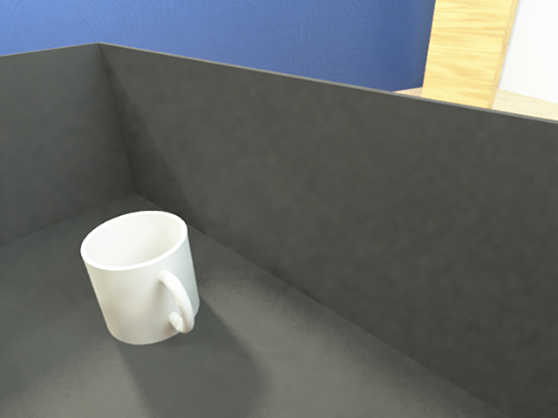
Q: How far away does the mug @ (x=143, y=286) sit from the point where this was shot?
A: about 33.0 cm
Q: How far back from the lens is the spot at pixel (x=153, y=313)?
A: about 34.6 cm
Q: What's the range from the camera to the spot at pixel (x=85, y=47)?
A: about 49.8 cm
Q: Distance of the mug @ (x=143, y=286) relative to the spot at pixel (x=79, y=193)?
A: about 29.2 cm
